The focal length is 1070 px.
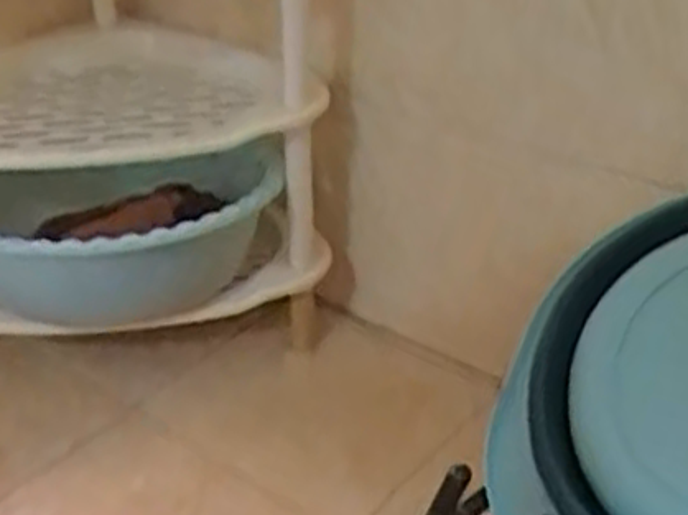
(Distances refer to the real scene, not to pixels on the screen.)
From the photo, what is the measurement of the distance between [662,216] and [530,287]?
0.294 m

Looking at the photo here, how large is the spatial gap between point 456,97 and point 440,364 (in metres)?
0.323

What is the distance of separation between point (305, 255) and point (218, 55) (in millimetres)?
235

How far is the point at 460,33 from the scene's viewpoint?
1036 mm

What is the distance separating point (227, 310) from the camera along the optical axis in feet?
3.788

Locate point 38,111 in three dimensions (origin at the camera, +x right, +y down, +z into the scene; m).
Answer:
(-0.323, -0.155, 1.126)

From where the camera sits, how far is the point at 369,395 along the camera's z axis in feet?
3.781

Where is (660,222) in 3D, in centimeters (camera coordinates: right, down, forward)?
(25.8, -2.8, 87.9)

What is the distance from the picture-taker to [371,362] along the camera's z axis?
3.976 feet

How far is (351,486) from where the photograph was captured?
40.63 inches

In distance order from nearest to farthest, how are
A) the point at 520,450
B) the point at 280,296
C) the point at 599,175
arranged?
the point at 520,450
the point at 599,175
the point at 280,296

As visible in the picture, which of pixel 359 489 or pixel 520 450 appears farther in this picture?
pixel 359 489

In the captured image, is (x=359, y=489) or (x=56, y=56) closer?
(x=359, y=489)

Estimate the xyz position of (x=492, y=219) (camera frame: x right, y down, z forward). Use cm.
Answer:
(15.8, -4.0, 113.8)

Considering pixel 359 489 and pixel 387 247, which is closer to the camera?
pixel 359 489

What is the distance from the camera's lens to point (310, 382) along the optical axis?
116.4cm

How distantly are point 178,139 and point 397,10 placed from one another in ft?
0.844

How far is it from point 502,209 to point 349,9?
26.4cm

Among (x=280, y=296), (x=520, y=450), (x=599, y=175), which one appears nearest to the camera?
(x=520, y=450)

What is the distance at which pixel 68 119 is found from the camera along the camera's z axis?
1.096 meters

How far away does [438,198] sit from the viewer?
1.164 m

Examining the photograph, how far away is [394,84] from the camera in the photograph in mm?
1135

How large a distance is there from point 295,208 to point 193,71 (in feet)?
0.608
